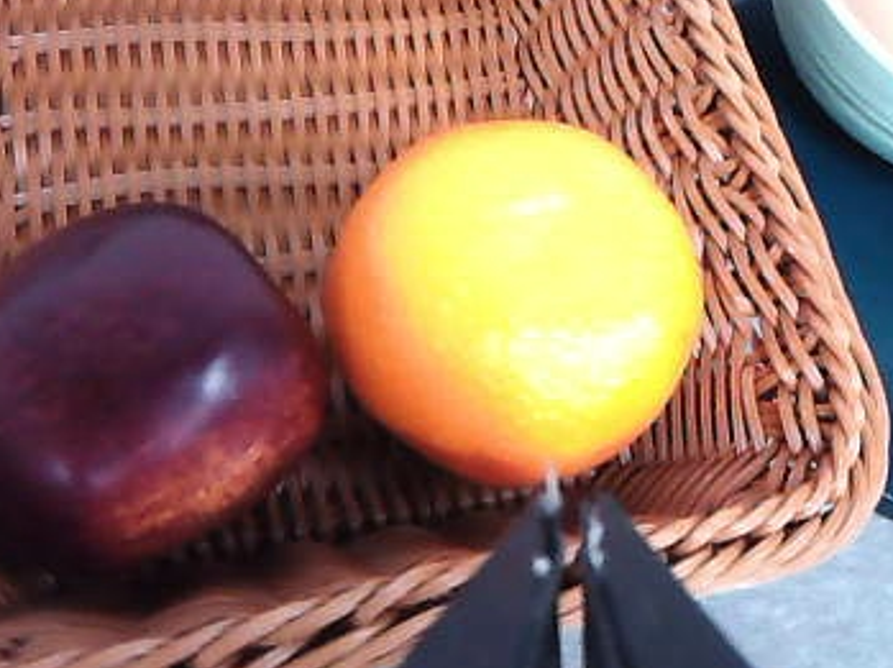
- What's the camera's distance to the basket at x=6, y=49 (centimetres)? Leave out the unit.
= 27.8
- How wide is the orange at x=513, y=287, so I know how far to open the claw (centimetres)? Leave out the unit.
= 7.3
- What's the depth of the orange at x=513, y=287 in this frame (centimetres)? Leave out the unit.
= 21.7
